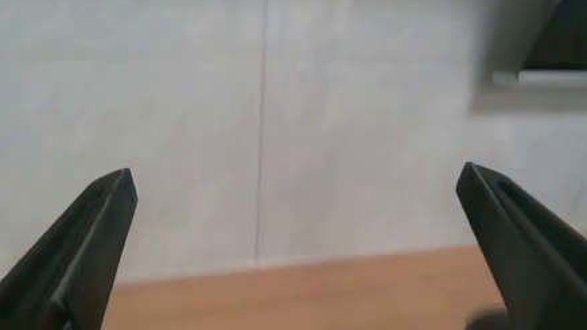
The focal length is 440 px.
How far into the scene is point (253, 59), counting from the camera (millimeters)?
738 mm
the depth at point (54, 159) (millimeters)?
697 mm
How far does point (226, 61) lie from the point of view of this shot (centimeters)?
73 cm
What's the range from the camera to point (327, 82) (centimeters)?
80 cm
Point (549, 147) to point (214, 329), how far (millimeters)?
841 mm
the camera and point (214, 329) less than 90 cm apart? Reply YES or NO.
YES
